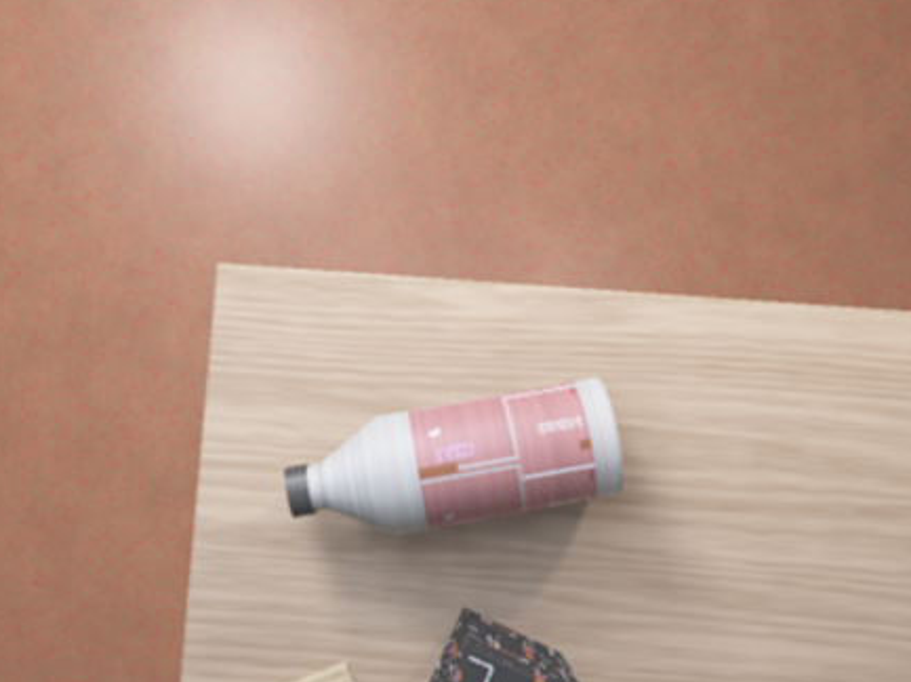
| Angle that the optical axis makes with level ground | 85° |
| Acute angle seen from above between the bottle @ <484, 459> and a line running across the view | 10° |
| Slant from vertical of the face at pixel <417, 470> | 88° |
